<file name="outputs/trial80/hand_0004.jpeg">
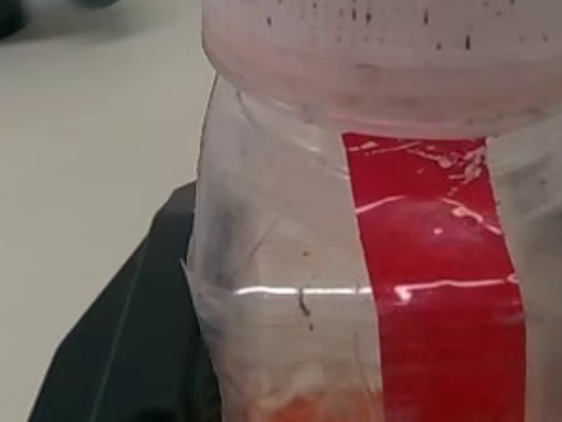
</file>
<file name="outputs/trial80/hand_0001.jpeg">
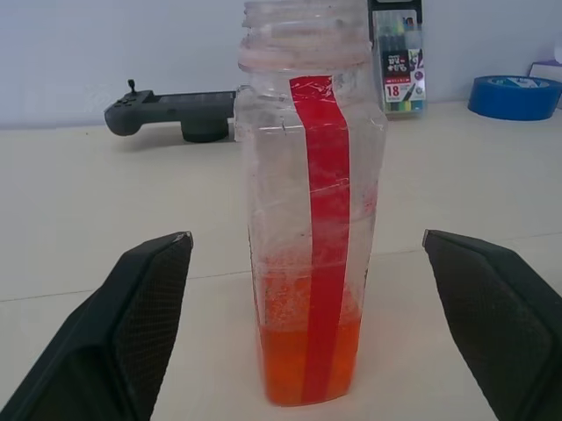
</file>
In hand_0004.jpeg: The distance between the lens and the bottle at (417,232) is 6 cm.
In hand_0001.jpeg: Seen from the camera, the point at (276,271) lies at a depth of 12 cm.
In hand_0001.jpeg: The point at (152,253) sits 8 cm from the camera.
